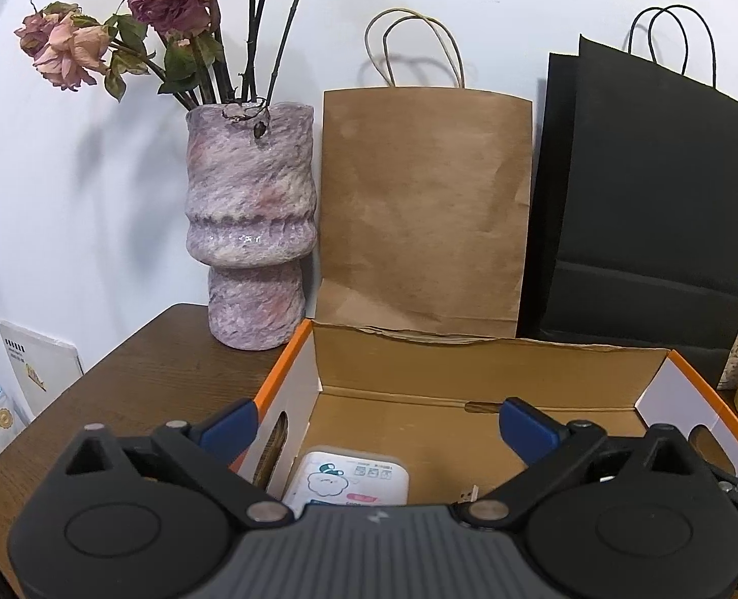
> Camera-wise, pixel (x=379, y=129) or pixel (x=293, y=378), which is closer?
Pixel (x=293, y=378).
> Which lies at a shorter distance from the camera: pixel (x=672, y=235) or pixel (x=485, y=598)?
Pixel (x=485, y=598).
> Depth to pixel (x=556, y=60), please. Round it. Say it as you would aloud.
Twenty-eight centimetres.
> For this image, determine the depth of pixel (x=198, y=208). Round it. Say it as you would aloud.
Thirty-one centimetres.
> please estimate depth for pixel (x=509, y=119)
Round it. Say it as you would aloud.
Thirty-one centimetres.
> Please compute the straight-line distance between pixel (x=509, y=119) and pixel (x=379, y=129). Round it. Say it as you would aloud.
Twelve centimetres.
